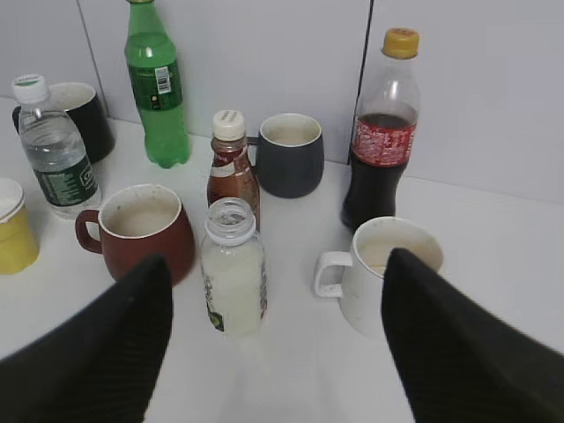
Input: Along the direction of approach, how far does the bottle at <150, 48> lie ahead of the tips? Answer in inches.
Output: 16.4 inches.
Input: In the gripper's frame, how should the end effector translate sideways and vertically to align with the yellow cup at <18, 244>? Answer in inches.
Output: 10.1 inches left; 6.0 inches down.
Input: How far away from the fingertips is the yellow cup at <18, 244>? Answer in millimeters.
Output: 412 millimeters.
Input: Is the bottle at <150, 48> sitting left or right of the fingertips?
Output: Left.
